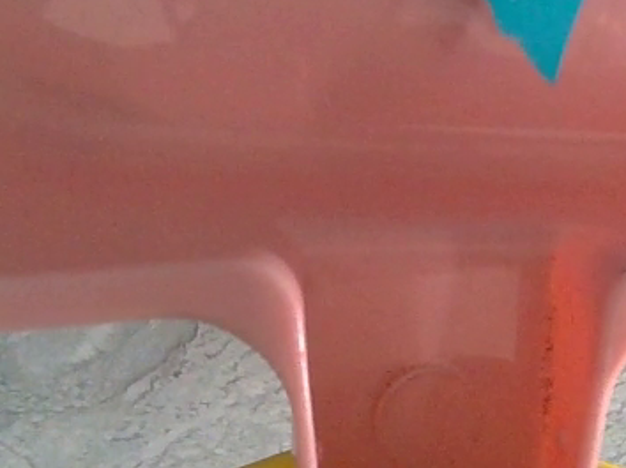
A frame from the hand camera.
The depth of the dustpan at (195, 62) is 8.5 centimetres.
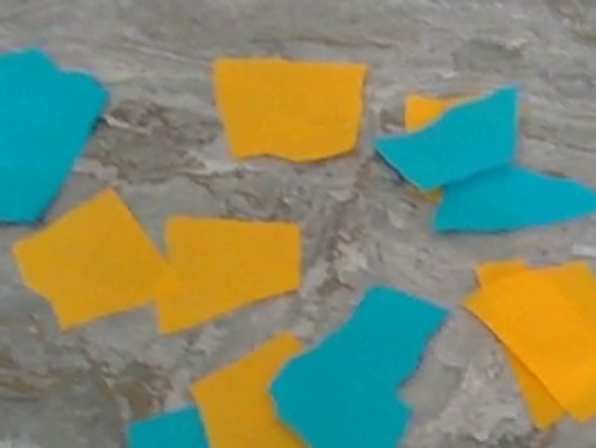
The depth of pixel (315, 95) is 38.6 centimetres.
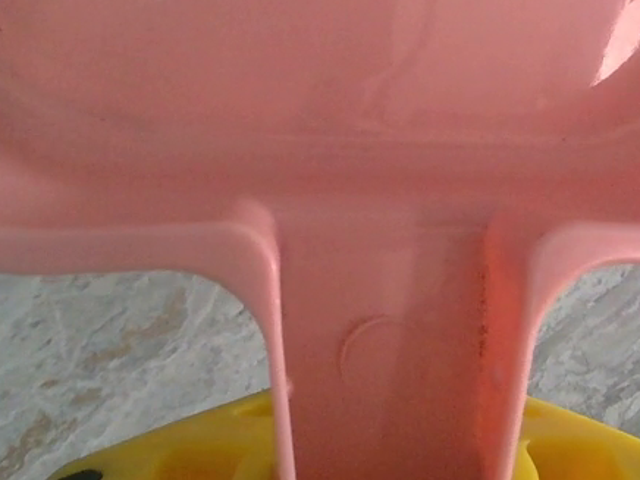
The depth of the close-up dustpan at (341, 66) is 8.5 centimetres.
